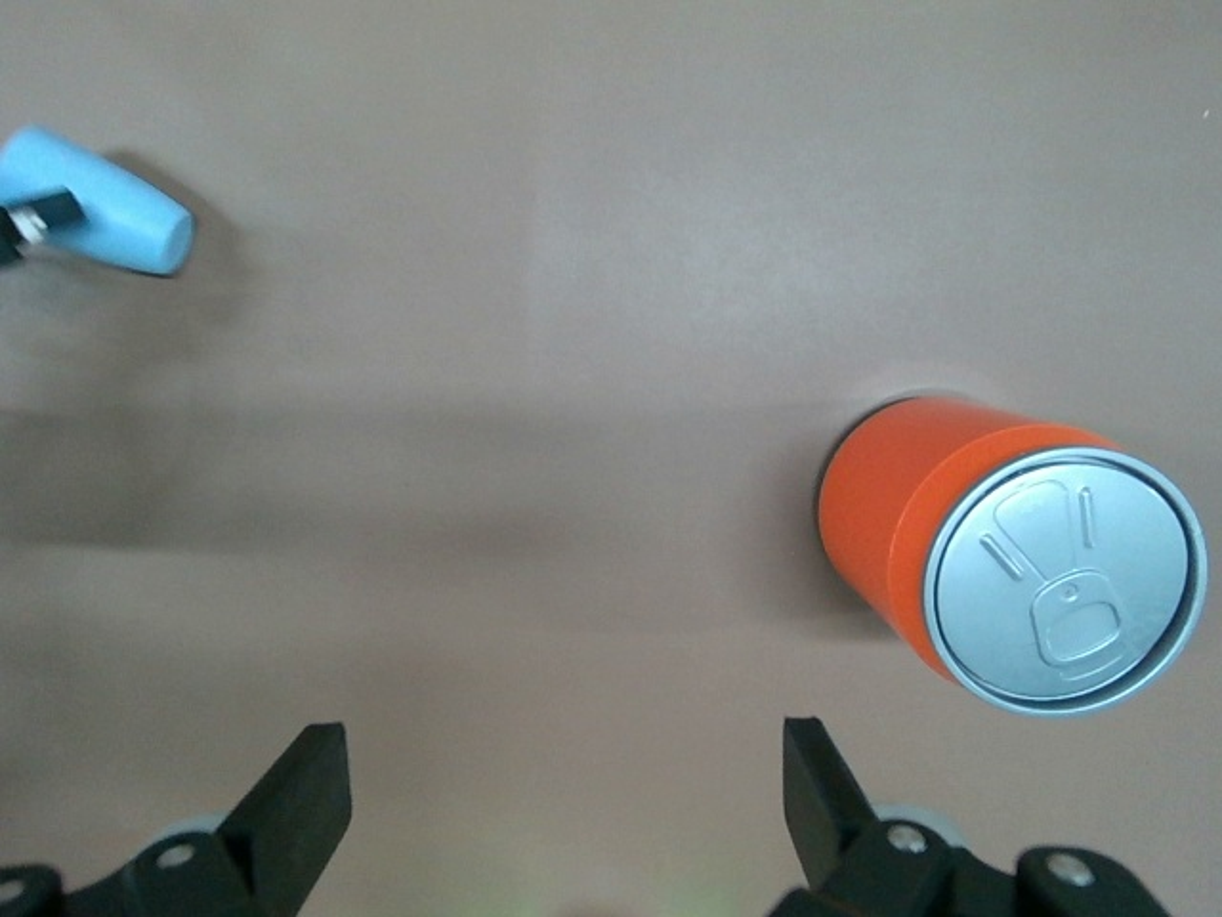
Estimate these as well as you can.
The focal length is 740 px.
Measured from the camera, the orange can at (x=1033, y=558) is 42.6 centimeters away.
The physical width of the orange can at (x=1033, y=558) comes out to 16.5 centimeters.
